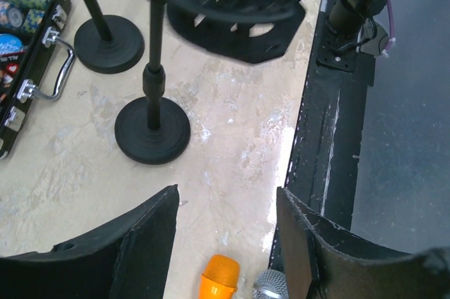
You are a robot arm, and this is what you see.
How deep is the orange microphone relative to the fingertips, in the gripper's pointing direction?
About 0.029 meters.
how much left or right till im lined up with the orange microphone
Left by 0.017 meters.
